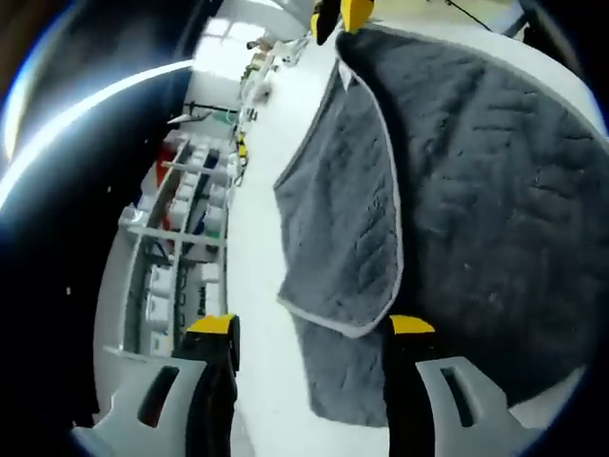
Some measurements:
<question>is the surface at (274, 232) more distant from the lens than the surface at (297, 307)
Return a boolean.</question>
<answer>true</answer>
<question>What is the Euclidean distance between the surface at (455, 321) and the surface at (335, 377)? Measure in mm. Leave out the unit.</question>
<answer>137</answer>
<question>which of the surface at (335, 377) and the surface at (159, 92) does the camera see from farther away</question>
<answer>surface at (159, 92)</answer>
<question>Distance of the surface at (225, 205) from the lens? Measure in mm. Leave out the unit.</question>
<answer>2946</answer>
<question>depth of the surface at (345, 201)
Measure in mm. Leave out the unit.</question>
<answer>169</answer>
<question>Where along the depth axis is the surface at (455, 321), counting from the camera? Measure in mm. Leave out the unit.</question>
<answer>83</answer>
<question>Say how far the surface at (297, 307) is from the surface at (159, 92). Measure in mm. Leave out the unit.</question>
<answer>4984</answer>
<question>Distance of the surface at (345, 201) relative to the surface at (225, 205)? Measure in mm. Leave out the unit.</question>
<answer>3088</answer>
